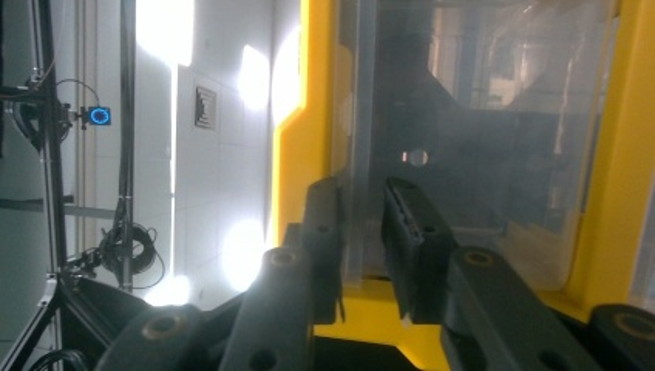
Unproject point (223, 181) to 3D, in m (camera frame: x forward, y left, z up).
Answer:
(3.097, 0.968, 0.038)

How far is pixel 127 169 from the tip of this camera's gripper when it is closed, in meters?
1.535

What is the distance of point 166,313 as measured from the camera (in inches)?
2.39

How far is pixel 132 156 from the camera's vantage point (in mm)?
1398

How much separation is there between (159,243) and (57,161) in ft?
4.751

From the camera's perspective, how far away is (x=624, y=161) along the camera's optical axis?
0.096 meters

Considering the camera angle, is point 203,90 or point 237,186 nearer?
point 203,90

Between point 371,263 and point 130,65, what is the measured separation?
61.79 inches

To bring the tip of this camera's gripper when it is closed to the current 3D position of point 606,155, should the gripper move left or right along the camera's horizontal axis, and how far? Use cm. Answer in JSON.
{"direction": "right", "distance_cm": 7.3}

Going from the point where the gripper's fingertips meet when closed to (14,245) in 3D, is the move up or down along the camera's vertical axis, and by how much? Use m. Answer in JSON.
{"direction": "down", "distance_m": 0.329}

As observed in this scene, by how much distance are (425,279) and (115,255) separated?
1667 millimetres

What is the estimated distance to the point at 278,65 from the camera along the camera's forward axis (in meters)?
3.610

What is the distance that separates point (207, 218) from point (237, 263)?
0.749m

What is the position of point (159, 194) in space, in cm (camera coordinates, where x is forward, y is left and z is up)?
(236.6, 119.1, -5.8)

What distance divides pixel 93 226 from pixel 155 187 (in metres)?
0.656

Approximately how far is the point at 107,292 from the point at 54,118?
635mm

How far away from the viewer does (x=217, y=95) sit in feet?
9.598

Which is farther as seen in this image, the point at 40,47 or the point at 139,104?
the point at 139,104

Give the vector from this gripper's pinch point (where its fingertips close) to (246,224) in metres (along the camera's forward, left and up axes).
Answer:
(3.452, 0.878, -0.408)

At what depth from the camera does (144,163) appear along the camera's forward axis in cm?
220.8

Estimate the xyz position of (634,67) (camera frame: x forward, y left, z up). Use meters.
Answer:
(0.093, -0.085, 0.033)

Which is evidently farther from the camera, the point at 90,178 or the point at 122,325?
the point at 90,178

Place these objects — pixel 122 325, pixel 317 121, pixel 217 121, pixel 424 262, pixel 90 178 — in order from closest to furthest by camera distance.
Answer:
pixel 424 262
pixel 317 121
pixel 122 325
pixel 90 178
pixel 217 121

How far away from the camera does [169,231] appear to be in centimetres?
247.7

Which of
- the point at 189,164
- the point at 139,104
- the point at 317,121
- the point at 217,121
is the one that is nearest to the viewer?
the point at 317,121

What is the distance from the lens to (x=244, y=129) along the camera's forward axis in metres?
3.391

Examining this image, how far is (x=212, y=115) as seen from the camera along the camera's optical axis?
9.455ft
